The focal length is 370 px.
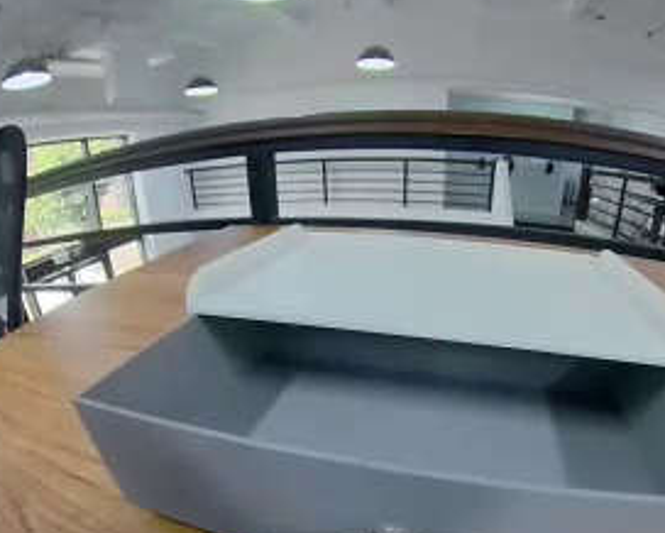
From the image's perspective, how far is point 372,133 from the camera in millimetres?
778

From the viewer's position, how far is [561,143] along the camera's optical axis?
650mm

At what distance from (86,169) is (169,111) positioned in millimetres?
5963

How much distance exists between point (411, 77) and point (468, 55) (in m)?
0.880

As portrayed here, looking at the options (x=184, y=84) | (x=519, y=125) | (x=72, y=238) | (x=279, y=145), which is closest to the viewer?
(x=519, y=125)

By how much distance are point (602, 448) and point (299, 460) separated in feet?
0.498

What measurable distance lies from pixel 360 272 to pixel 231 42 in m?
7.013

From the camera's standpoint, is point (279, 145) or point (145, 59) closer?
point (279, 145)

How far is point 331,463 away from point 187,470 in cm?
6.0

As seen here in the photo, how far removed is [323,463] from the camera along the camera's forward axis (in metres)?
0.102

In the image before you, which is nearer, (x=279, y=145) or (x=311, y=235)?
(x=311, y=235)

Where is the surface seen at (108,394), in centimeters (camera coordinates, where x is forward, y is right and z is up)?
(14.7, -10.0, -5.1)

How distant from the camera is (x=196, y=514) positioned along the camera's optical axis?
0.413 feet

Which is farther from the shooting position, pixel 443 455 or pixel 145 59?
pixel 145 59

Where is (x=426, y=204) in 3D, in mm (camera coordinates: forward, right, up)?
(6058, 1512, 1057)

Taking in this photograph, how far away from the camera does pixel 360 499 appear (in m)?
0.100

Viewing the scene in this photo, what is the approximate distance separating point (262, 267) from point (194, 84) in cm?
665.6

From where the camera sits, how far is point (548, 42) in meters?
4.592

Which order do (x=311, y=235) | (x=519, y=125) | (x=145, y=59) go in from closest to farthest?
(x=311, y=235)
(x=519, y=125)
(x=145, y=59)

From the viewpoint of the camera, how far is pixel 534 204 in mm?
5592

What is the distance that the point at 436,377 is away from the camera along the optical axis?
0.210 metres

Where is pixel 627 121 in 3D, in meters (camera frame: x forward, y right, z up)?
(4.626, 4.289, 2.495)

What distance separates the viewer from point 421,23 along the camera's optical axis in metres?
5.079
